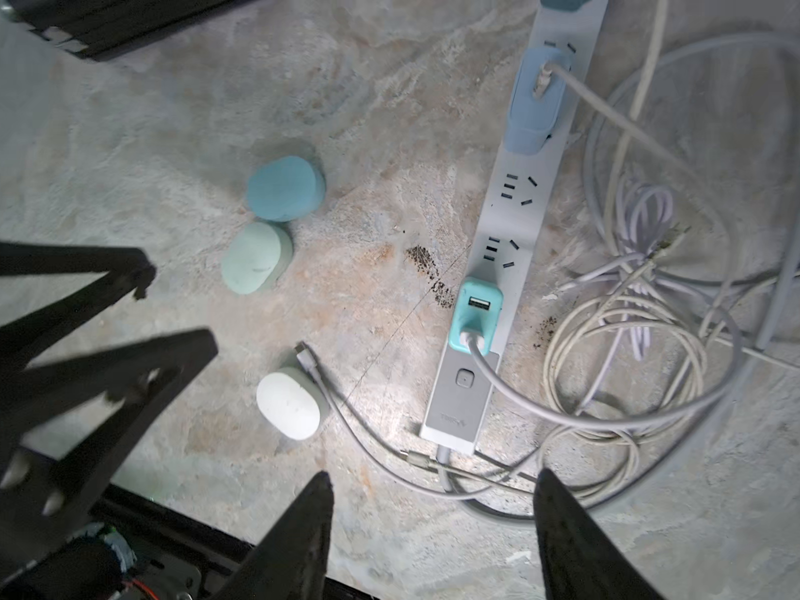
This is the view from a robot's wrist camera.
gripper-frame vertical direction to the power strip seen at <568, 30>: up
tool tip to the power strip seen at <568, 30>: 26.7 centimetres
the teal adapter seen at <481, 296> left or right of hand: right
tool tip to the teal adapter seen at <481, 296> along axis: 11.3 centimetres
